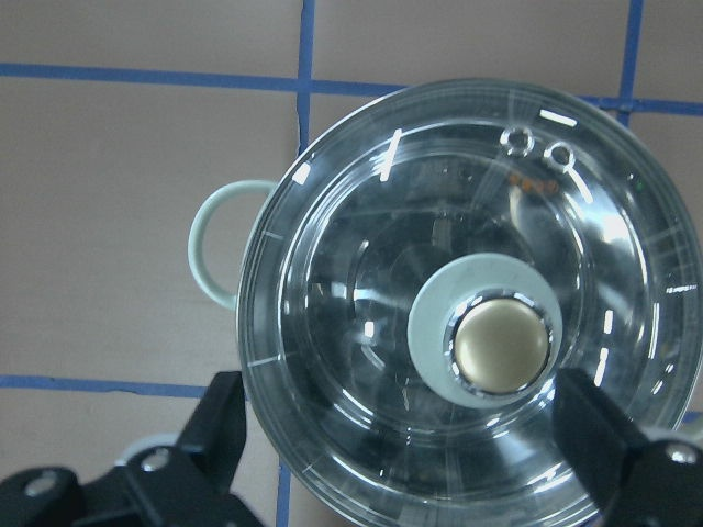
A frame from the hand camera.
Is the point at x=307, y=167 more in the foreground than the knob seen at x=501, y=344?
Nope.
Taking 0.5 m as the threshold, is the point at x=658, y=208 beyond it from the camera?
Nope.
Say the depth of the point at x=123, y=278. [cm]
39.9
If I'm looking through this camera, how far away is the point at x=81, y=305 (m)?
0.401
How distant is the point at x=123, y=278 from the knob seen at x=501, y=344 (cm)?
31.1
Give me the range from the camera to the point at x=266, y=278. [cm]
26.3
